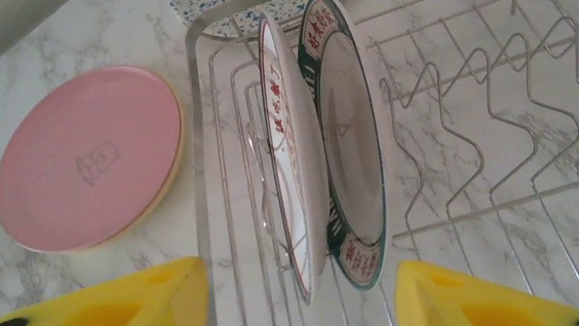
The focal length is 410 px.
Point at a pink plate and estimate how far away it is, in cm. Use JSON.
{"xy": [88, 159], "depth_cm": 41.3}
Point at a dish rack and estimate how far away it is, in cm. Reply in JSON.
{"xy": [501, 60], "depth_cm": 35.4}
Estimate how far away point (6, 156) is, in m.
0.411
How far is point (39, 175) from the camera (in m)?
0.405
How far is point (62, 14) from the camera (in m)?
0.564
